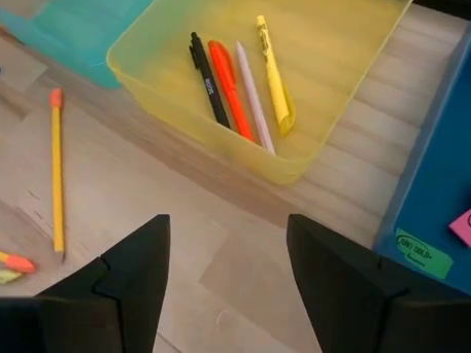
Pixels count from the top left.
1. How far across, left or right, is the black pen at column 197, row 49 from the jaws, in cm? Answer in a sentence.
The side-to-side move that centers the gripper on the black pen at column 197, row 49 is 1.8 cm left.
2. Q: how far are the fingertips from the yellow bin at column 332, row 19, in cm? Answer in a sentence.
The yellow bin at column 332, row 19 is located 31.4 cm from the end effector's fingertips.
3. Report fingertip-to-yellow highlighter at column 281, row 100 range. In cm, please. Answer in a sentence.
Distance from the claw tips to the yellow highlighter at column 281, row 100 is estimated at 21.5 cm.
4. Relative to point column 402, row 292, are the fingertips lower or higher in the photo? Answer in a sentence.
The fingertips are higher in the photo.
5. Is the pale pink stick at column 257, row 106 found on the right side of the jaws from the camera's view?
yes
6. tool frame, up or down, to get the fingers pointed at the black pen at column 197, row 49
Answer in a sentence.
In the gripper's own frame, pointing straight at the black pen at column 197, row 49 requires the gripper to move up.
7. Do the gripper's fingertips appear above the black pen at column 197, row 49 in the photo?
No.
